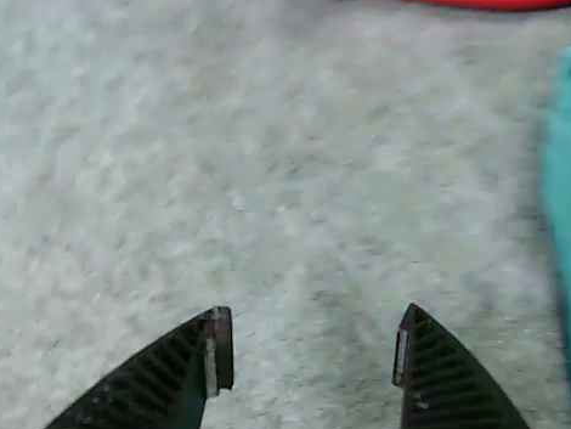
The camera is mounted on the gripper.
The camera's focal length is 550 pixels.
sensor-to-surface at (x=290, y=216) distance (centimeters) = 17
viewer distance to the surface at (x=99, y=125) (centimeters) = 17
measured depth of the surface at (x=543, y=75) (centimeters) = 17
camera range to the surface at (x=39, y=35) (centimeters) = 17
